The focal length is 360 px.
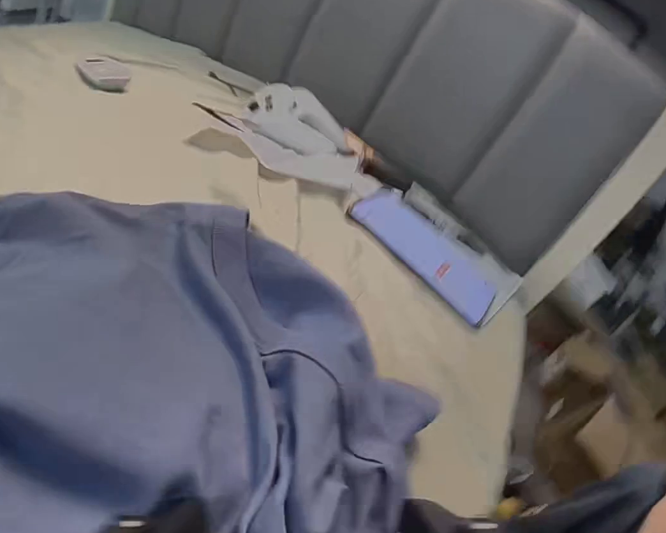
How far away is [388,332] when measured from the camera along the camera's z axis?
0.793 ft

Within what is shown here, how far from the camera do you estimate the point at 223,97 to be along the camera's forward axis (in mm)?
455

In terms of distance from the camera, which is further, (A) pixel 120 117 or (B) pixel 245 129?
(B) pixel 245 129

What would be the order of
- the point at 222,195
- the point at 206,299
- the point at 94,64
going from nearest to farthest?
the point at 206,299
the point at 222,195
the point at 94,64

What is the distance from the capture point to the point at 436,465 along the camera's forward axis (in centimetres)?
17.5

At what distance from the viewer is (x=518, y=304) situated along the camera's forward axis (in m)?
0.416

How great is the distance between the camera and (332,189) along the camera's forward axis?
14.58 inches

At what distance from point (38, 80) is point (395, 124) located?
0.472m

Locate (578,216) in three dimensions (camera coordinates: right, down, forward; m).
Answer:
(0.337, -0.084, 0.433)

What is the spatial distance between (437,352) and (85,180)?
0.278 m

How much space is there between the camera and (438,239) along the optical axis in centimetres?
38.2

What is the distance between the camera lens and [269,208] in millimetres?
284

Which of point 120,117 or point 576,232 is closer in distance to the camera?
point 120,117

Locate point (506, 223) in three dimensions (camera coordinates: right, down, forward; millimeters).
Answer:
(239, -67, 474)

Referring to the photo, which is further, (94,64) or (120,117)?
(94,64)

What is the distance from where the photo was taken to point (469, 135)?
1.523 feet

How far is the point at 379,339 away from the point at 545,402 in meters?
1.491

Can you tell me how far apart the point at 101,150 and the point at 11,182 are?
3.24 inches

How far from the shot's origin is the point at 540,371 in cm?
156.4

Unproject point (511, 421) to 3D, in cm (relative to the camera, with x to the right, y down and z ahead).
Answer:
(14.1, 11.3, 24.2)

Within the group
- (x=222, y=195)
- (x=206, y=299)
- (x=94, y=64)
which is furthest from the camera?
(x=94, y=64)

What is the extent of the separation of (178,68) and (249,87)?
0.115m

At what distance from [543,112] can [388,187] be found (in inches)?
9.32
